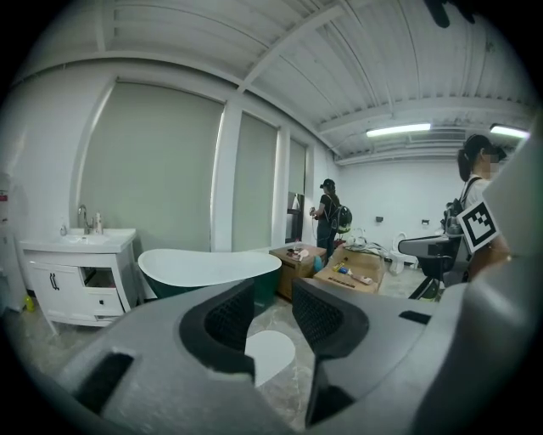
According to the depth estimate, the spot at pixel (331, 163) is three hundred thirteen centimetres from the camera.
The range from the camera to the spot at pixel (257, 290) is one hundred one centimetres.
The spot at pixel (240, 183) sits one hundred seventy-three centimetres from the camera.
